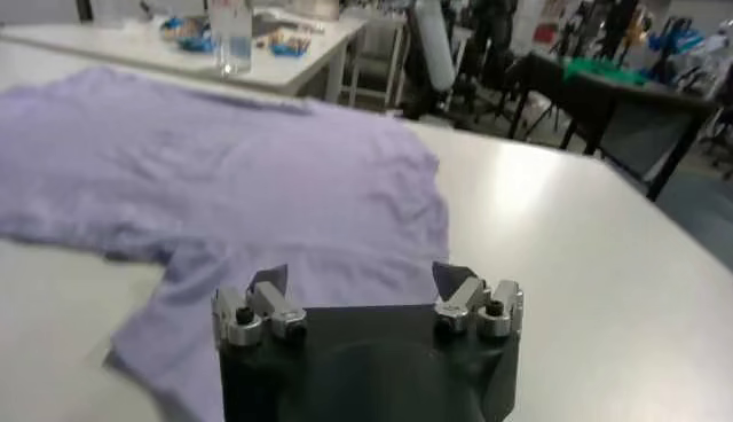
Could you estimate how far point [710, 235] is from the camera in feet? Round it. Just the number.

6

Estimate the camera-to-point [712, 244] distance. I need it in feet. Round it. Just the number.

6

